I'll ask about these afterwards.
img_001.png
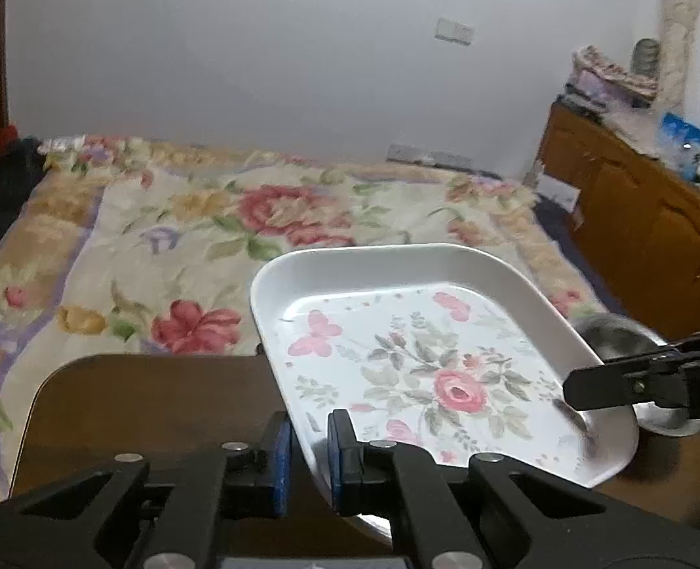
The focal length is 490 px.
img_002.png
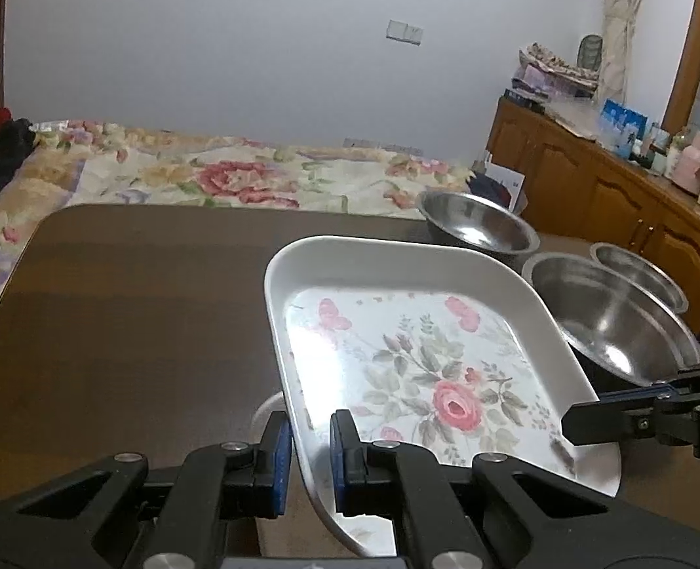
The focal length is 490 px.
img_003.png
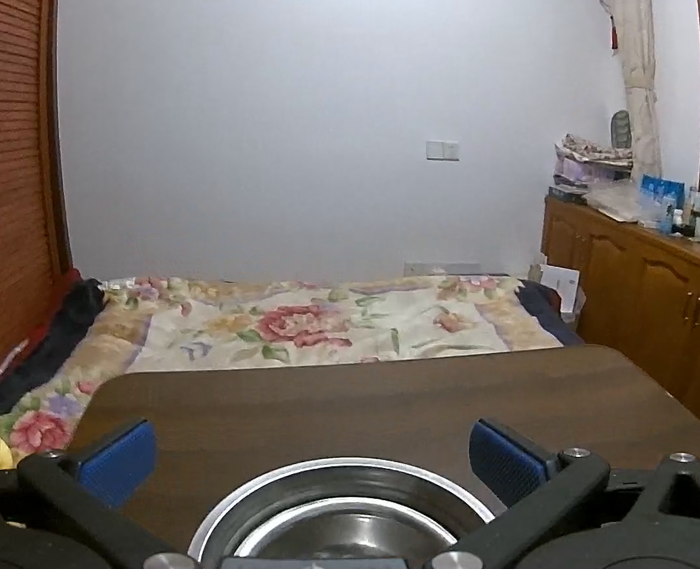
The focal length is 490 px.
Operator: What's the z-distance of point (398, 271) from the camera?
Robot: It's about 89.9 inches away.
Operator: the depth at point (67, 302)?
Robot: 44.5 inches, roughly.
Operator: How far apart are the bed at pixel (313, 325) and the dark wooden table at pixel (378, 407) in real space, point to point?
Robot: Looks like 32.6 inches.
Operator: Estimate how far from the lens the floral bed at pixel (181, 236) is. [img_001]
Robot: Approximately 33.7 inches.
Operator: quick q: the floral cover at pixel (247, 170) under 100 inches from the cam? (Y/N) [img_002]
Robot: Y
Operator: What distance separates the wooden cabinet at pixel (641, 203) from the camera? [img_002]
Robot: I'd say 55.0 inches.
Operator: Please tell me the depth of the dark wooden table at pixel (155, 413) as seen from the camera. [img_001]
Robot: Maybe 9.7 inches.
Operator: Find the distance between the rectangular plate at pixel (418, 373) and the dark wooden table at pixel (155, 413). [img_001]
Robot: Roughly 5.8 inches.
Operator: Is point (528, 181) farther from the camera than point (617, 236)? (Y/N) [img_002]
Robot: Y
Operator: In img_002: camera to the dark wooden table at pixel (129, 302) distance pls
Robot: Looks like 12.0 inches.
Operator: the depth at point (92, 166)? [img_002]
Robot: 40.1 inches or so.
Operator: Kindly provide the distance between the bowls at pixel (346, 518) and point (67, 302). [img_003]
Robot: ~45.0 inches
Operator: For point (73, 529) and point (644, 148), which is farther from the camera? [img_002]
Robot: Point (644, 148), I'd say.
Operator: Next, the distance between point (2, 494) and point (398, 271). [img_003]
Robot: Roughly 87.9 inches in a straight line.
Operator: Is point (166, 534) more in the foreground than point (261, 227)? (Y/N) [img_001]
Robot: Y
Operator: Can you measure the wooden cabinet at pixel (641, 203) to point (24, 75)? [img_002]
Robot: Straight line: 94.0 inches.
